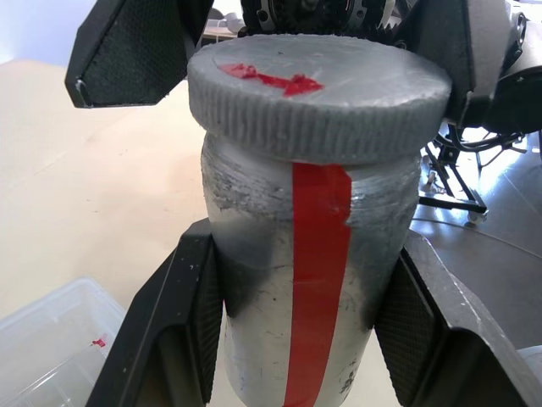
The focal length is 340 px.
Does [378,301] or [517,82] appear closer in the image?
[378,301]

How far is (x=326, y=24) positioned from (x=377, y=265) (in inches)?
3.38

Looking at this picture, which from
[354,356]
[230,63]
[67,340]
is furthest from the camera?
[67,340]

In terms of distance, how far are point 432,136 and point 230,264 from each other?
0.149 feet

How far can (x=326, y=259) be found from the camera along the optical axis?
60 millimetres

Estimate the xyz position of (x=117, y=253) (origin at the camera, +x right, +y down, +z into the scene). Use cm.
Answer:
(-12.0, 3.9, 26.0)

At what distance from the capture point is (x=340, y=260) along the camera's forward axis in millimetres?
60

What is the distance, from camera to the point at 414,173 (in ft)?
0.20

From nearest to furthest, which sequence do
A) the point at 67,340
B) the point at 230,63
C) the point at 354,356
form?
the point at 230,63 < the point at 354,356 < the point at 67,340

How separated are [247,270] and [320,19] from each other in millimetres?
89

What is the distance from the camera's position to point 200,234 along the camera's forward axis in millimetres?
76

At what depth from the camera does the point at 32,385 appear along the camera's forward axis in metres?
0.18

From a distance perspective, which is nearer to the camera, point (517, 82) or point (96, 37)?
point (96, 37)

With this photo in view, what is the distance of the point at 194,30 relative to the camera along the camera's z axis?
0.09 meters

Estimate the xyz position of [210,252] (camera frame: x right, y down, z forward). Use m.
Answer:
(-0.013, 0.010, 0.072)

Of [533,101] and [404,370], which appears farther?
[533,101]

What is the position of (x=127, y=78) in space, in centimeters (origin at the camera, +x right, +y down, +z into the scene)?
(-3.0, -2.7, 7.0)

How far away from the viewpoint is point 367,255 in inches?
2.41

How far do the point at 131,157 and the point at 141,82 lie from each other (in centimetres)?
34.6

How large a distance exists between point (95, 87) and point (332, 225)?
0.05m

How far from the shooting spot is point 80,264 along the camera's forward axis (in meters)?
0.25

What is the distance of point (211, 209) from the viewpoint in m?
0.07

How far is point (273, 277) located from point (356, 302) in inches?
0.73
